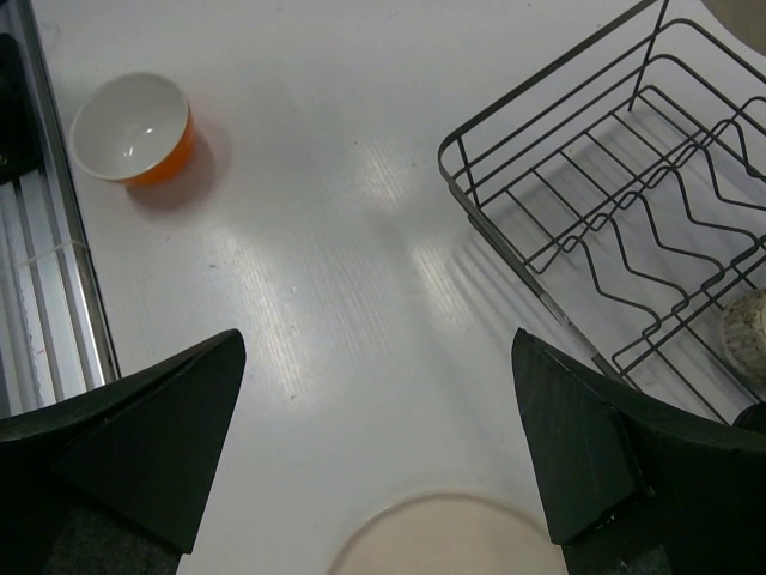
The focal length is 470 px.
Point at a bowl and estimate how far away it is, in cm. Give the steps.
Location: (132, 134)
Edge pixels: (71, 128), (193, 128)
Size in pixels = 193 - 71 = 122 px
Physical size ≈ 11.8 cm
Depth = focal length * physical size / size in pixels = 470 * 11.8 / 122 = 45.5 cm
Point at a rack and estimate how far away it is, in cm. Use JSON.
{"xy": [620, 200], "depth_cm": 39.5}
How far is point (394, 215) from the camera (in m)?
0.427
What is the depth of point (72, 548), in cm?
7.4
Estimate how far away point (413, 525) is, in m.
0.344
